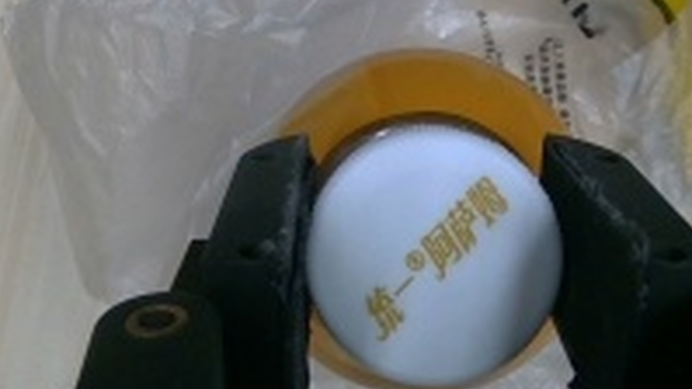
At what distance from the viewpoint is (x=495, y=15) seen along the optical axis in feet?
0.807

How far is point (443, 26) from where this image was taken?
247 millimetres

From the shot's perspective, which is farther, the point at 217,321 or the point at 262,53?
the point at 262,53

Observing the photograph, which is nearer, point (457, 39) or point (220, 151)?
point (220, 151)

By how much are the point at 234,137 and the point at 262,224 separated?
11.8cm

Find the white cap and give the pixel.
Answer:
(432, 255)

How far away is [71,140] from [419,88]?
0.389ft

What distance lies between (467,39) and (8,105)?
18.0 centimetres

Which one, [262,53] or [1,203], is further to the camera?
[1,203]

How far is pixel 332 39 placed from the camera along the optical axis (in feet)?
0.640

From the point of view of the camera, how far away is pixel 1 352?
300 millimetres

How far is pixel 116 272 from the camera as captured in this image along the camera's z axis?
0.223m

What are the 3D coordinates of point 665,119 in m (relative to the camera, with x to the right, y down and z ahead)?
(0.097, -0.023, 0.226)

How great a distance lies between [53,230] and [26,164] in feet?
0.092

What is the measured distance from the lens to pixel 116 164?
0.202 metres

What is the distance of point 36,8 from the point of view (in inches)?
7.53

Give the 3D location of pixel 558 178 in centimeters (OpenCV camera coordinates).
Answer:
(2.8, -0.2, 10.0)

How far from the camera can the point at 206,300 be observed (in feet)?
0.247
